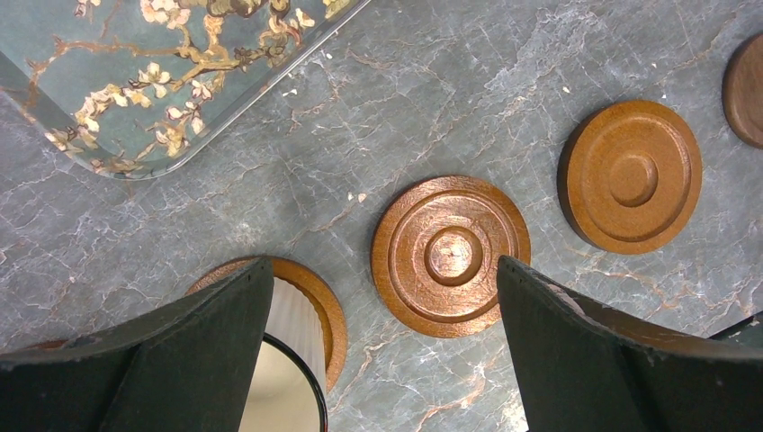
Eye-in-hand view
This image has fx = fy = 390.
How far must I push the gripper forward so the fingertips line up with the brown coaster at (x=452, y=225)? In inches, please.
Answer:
Around 3.1 in.
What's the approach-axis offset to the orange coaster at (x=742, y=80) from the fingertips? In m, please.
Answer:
Around 0.178 m.
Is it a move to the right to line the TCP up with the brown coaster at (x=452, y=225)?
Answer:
Yes.
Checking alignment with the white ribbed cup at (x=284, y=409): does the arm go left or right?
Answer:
Left.
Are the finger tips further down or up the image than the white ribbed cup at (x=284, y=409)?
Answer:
Up.
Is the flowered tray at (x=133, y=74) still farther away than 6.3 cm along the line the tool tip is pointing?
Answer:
Yes.
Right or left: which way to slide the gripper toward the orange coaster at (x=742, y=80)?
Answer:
Right.
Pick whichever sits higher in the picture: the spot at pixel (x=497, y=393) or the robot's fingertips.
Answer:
The robot's fingertips.
